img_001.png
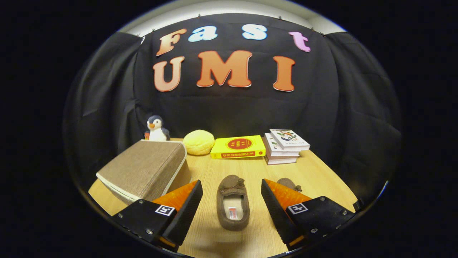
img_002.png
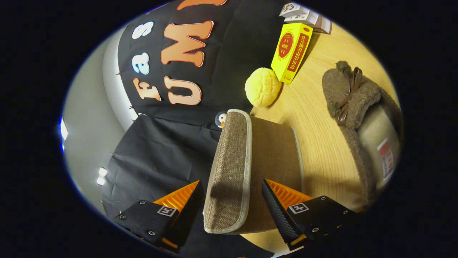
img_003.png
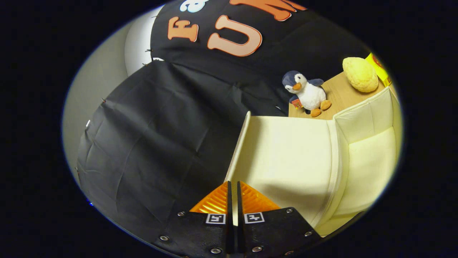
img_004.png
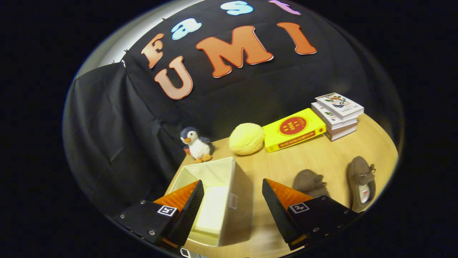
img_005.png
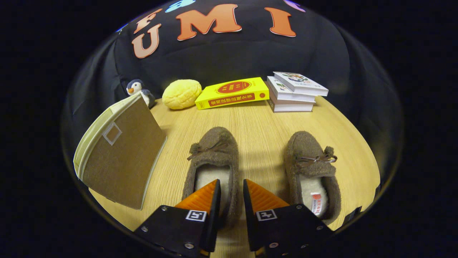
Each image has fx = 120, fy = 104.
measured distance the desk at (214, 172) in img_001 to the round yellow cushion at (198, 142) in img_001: 7.1 inches
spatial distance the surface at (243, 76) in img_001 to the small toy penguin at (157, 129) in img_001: 25.3 inches
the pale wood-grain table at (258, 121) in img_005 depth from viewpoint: 13.5 inches
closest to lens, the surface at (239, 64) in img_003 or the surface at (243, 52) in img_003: The surface at (243, 52) in img_003
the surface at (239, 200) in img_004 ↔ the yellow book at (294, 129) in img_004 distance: 15.0 inches
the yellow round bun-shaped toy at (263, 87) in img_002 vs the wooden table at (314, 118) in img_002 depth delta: 6.4 inches
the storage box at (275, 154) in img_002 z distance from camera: 7.8 inches
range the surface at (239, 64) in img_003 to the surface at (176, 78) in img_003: 19.7 inches
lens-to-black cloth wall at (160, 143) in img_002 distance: 39.5 inches
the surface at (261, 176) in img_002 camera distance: 6.5 inches
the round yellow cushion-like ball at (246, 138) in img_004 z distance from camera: 18.3 inches
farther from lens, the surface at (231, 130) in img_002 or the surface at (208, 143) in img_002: The surface at (208, 143) in img_002
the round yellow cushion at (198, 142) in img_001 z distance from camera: 21.3 inches
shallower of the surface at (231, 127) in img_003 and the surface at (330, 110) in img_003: The surface at (330, 110) in img_003
